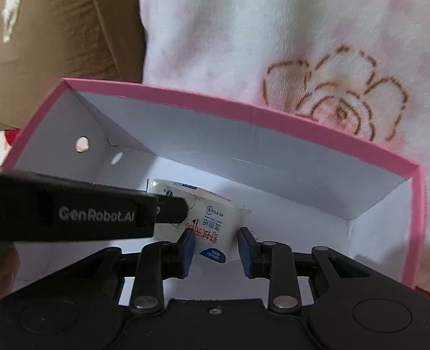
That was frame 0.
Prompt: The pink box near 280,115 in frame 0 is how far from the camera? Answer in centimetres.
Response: 11.7cm

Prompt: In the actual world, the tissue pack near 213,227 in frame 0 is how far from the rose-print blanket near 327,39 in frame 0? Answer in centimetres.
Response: 12.5cm

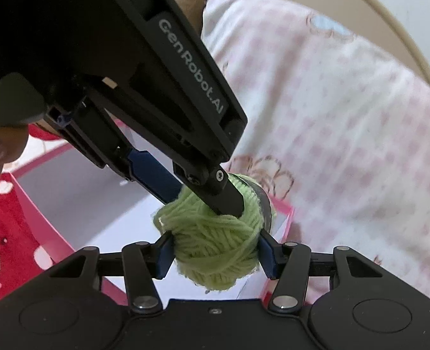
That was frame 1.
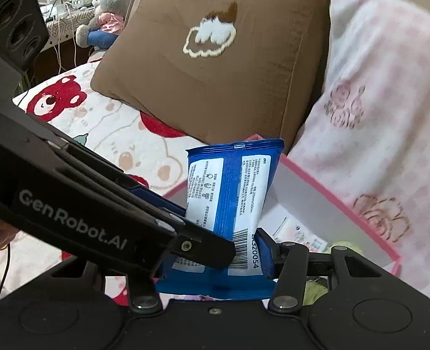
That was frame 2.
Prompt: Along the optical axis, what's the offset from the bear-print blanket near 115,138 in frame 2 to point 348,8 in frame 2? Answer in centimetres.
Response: -27.7cm

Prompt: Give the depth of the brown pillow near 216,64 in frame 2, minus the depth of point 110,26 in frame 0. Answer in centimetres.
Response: 20.1cm

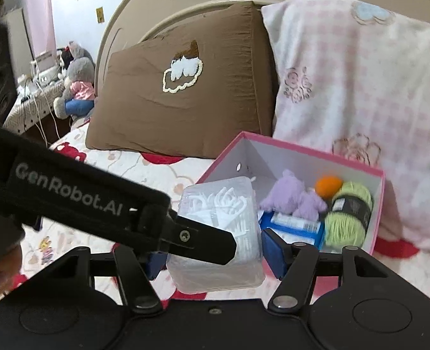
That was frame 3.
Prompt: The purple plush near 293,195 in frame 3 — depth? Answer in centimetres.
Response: 38.5cm

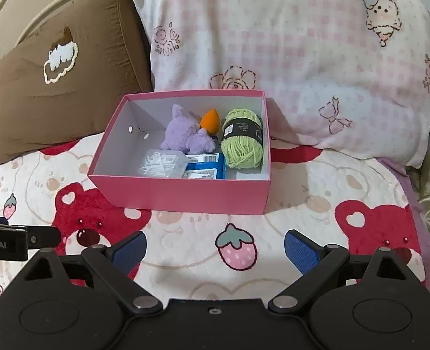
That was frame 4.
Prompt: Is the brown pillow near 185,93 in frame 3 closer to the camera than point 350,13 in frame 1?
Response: No

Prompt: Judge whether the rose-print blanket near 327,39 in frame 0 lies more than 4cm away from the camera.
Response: Yes

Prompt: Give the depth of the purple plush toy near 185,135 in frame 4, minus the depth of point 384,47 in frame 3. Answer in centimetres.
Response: 17.8cm

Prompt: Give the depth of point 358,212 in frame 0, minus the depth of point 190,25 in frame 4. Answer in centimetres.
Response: -21.3cm

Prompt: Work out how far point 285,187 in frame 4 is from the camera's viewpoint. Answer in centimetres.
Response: 41.5cm

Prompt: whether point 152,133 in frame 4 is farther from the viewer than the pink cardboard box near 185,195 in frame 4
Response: Yes

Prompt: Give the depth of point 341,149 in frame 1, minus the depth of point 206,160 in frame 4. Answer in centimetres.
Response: -15.6cm

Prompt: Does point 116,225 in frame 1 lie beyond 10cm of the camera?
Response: Yes

